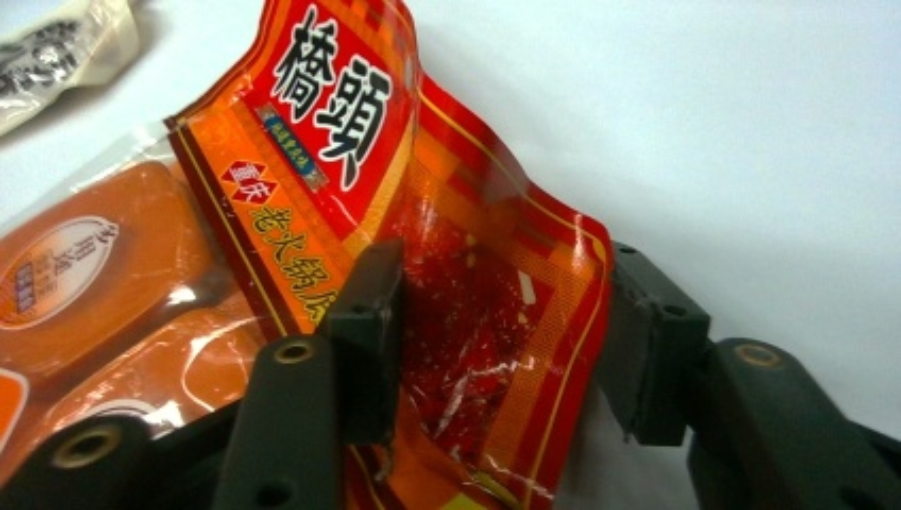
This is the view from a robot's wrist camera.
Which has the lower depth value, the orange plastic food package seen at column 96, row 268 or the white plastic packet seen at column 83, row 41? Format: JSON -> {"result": "orange plastic food package"}
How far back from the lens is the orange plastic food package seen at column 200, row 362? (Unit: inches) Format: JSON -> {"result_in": 4.2}
